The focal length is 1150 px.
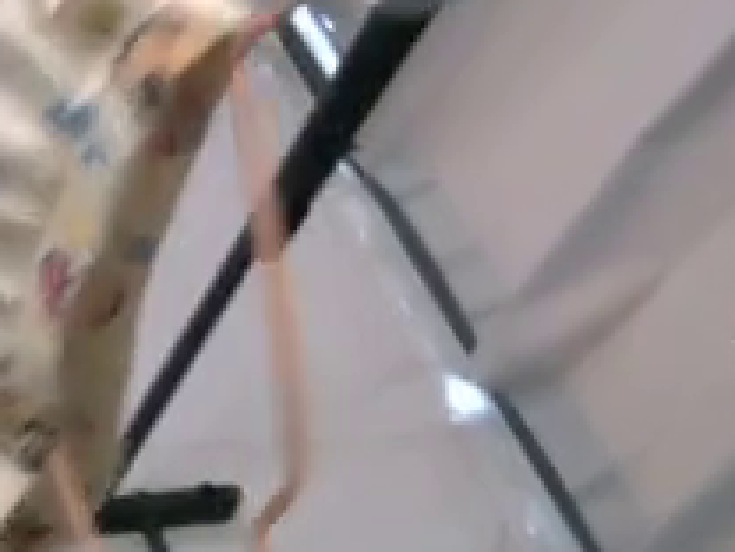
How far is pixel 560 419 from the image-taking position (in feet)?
5.723

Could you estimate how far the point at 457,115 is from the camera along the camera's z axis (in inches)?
75.49

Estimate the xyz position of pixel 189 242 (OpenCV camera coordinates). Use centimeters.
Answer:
(-27.0, -4.8, 168.3)

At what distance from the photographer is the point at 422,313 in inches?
74.02

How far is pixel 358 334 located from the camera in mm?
1764

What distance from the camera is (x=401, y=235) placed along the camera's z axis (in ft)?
6.482

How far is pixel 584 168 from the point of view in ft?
5.633

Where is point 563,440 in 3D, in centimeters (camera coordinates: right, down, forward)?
(28.0, 24.4, 173.1)

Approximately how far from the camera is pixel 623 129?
1668 millimetres

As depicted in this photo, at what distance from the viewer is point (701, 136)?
1.574 m

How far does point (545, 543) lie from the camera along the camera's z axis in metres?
1.649
